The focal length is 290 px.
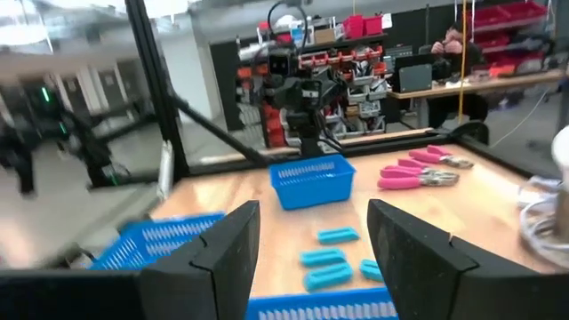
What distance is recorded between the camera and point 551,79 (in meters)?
2.07

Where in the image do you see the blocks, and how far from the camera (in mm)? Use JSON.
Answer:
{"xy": [330, 252], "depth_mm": 374}

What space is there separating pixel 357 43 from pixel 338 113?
1.786 feet

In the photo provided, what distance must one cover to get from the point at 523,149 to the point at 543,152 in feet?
0.51

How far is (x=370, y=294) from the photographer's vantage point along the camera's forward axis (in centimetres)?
24.2

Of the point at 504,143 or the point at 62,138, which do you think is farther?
the point at 504,143

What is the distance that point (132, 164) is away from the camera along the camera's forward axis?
0.88 m

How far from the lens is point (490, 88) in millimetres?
2069

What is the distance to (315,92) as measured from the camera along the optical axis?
56.7cm

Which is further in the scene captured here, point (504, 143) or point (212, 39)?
point (212, 39)

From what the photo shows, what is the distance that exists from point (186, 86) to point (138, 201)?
3550 millimetres

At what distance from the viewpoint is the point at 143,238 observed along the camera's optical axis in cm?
43.6

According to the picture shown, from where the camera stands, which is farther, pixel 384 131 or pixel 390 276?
pixel 384 131

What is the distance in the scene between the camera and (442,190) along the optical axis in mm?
505

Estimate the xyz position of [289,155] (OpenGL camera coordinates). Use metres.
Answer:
(0.010, 0.017, -0.803)

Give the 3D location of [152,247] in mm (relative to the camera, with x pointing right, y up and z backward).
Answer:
(-203, -131, -437)

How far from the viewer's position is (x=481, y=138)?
0.71 m

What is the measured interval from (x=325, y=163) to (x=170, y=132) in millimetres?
414
